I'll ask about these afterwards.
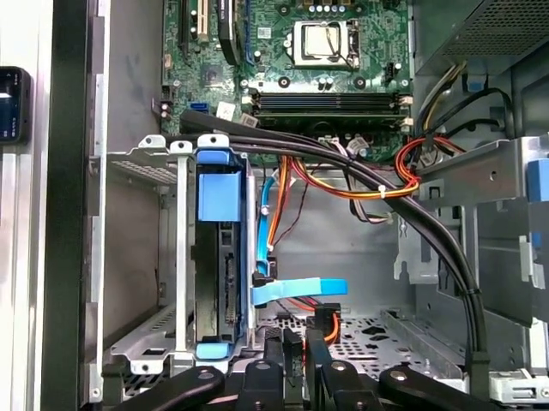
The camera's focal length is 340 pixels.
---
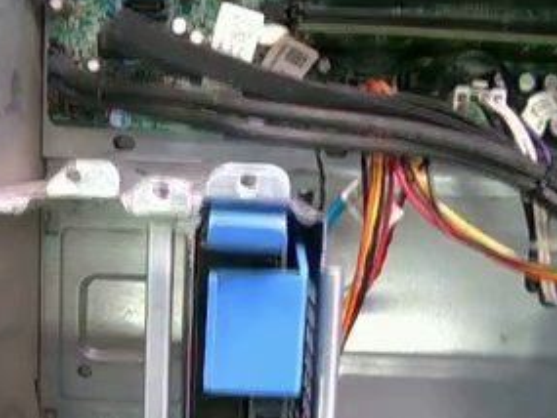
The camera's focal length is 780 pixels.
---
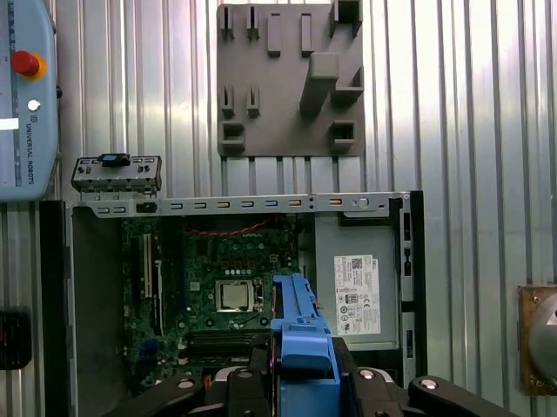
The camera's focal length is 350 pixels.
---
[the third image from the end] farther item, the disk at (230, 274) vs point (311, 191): point (311, 191)
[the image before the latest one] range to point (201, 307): 16.4 cm
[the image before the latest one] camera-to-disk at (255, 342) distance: 16.2 cm
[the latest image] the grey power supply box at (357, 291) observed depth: 33.4 cm
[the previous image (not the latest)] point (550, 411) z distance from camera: 32.9 cm
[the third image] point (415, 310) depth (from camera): 32.4 cm
